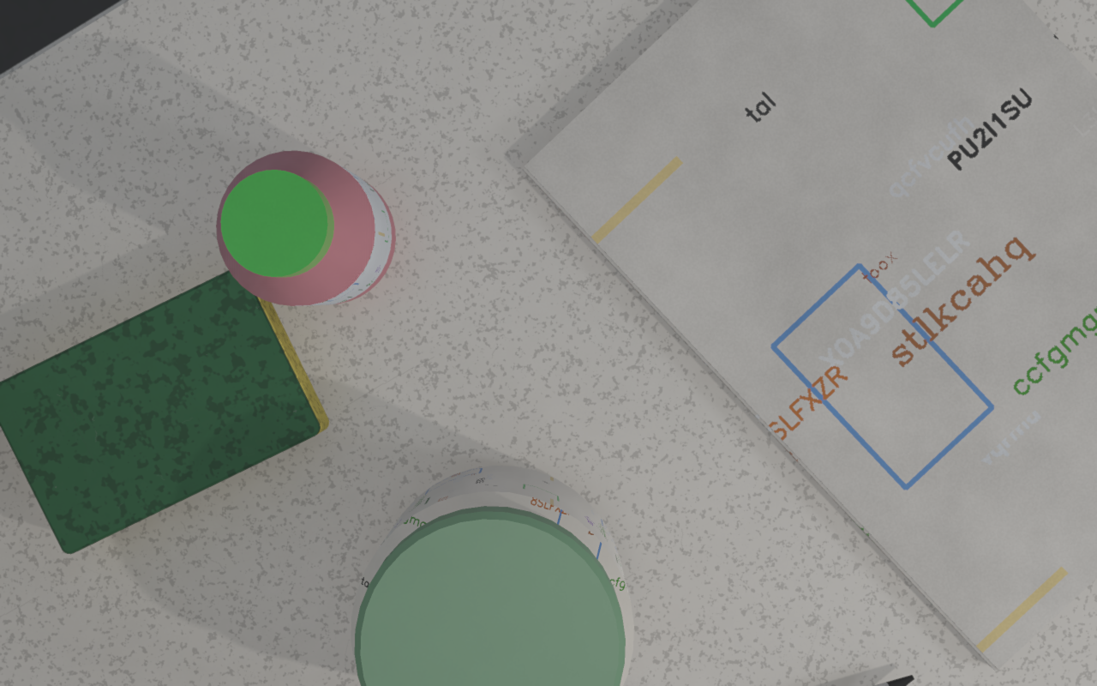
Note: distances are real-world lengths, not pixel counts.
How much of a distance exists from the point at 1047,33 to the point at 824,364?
5.34 inches

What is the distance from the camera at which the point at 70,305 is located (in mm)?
530

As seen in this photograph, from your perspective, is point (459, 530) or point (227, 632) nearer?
point (459, 530)

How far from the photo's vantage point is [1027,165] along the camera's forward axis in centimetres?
51.8

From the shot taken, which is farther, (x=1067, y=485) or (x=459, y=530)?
(x=1067, y=485)

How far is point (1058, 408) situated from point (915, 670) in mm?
104

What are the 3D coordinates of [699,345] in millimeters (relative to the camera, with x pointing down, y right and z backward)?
(1, 52, -520)

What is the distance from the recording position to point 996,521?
0.52 m

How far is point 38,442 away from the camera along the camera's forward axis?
50.4 centimetres

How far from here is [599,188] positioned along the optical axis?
20.43 inches

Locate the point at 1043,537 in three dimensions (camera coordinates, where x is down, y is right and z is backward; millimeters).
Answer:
(67, 170, -522)

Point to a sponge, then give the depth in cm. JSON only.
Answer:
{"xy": [157, 410], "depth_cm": 50.3}

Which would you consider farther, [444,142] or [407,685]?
[444,142]

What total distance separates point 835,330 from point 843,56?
94 millimetres

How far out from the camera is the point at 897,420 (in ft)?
1.71

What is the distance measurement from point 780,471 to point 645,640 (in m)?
0.08

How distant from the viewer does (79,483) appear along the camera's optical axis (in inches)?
19.85

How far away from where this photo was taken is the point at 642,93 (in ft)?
1.70
